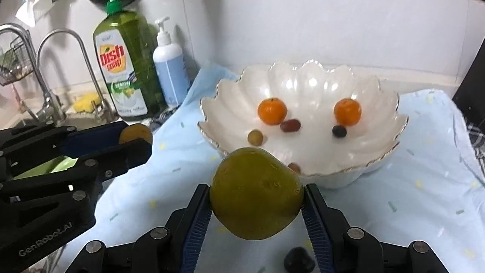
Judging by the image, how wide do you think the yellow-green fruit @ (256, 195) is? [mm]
44 mm
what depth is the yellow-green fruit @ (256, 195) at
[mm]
99 mm
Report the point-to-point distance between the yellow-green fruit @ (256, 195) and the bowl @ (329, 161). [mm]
212 mm
